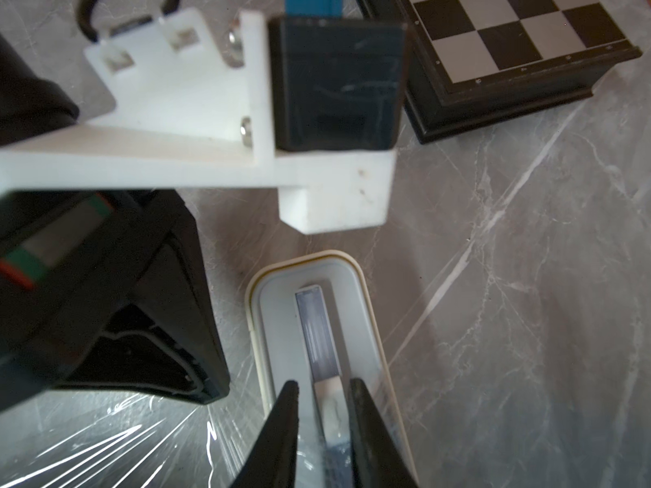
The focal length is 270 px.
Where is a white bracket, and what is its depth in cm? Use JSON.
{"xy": [167, 141], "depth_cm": 6.4}
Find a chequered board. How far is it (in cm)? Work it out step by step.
Position in the image: (488, 38)
Edge pixels: (424, 43), (612, 43)
Span in pixels = 612 - 424 = 188 px
Actual span ~ 14.3 cm
Distance from the camera = focal length * actual span / span in pixels = 270 * 14.3 / 188 = 20.5 cm
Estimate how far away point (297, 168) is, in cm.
6.4
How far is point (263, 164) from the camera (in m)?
0.062
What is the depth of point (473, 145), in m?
0.218
